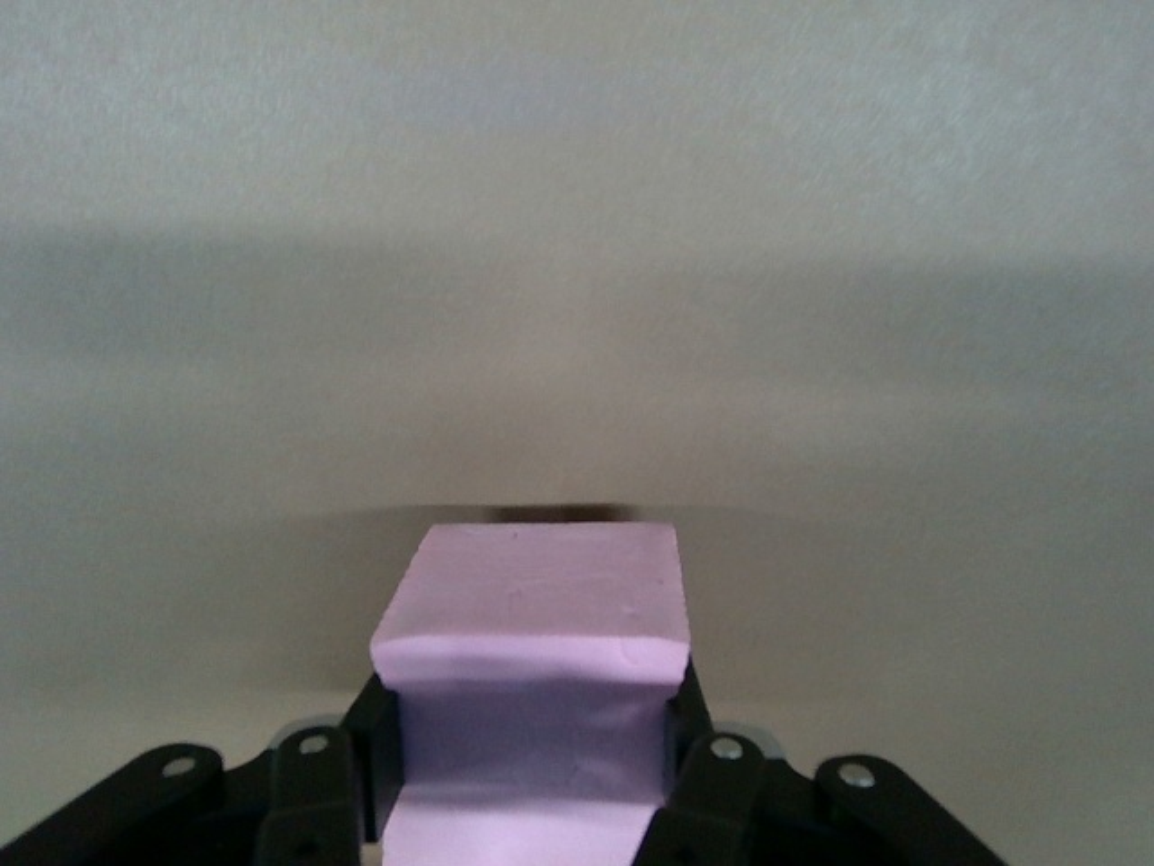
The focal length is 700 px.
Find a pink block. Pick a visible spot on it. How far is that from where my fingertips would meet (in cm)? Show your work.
Where the fingertips would meet: pixel (538, 705), depth ≈ 16.4 cm
Pink block: pixel (531, 641), depth ≈ 13.3 cm
Forward = object depth − fingertip depth = 13.3 − 16.4 = -3.1 cm
Right of the fingertips ≈ 0.0 cm
Down from the fingertips ≈ -2.4 cm
Distance = √(forward² + right² + down²) = √((-3.1)² + 0.0² + (-2.4)²) = 3.9 cm
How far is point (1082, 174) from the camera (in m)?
0.174
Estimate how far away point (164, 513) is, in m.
0.205
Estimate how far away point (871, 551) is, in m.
0.209
